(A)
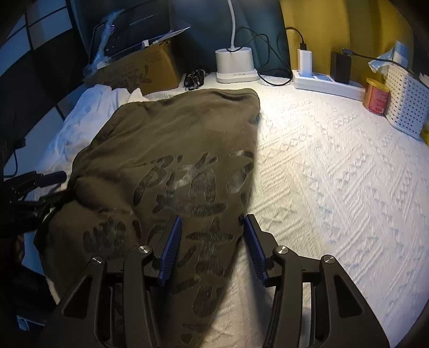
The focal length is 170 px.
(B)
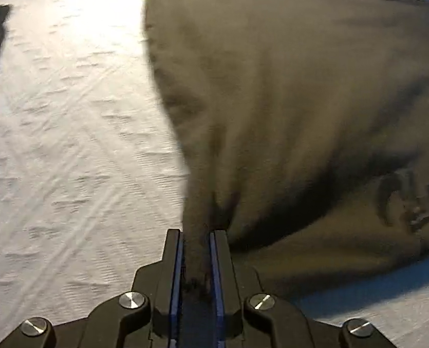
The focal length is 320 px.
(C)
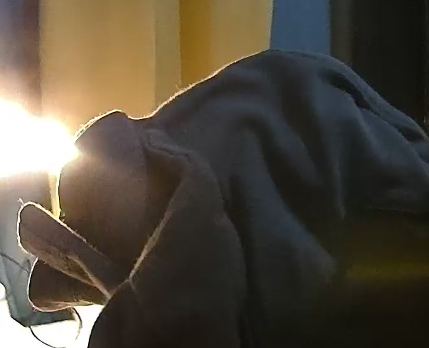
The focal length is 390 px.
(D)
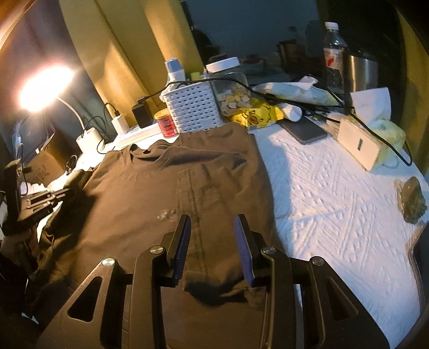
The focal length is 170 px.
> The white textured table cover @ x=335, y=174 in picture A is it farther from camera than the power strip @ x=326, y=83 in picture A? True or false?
false
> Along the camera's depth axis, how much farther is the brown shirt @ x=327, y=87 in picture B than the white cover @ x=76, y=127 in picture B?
3.2 cm
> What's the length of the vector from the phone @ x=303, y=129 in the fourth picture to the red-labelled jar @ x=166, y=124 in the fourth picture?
29.5 cm
